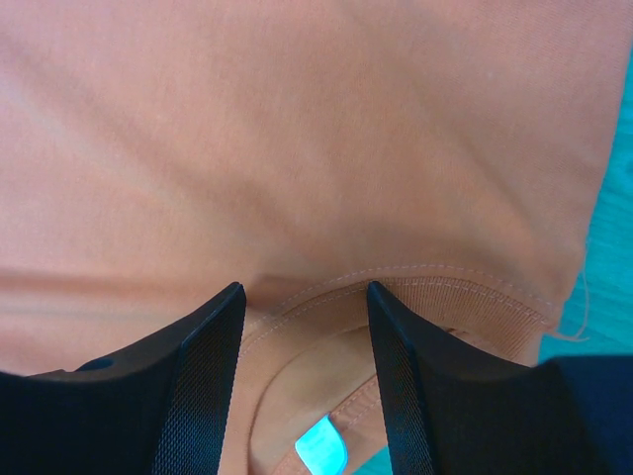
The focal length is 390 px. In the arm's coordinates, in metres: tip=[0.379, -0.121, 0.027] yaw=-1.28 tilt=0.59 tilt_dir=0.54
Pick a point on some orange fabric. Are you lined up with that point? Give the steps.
Orange fabric: pixel (300, 150)
Where the gripper would land: (309, 281)
Gap right in the image: about -0.002 m
Gap up in the image: about 0.051 m
Image right, in the arm's axes = (cos(yaw), sin(yaw)) = (cos(-1.28), sin(-1.28)) = (0.287, -0.958)
Image up, in the arm's axes = (-sin(yaw), cos(yaw)) = (0.958, 0.287)
Move = gap right * image right + gap up * image up = -0.002 * (0.287, -0.958) + 0.051 * (0.958, 0.287) = (0.048, 0.017) m
Goal = tip + move = (0.379, -0.121) + (0.048, 0.017) = (0.427, -0.104) m
Length of the move = sqrt(0.048^2 + 0.017^2) = 0.051 m
Lined up (within 0.02 m)? 0.051 >= 0.02, so no
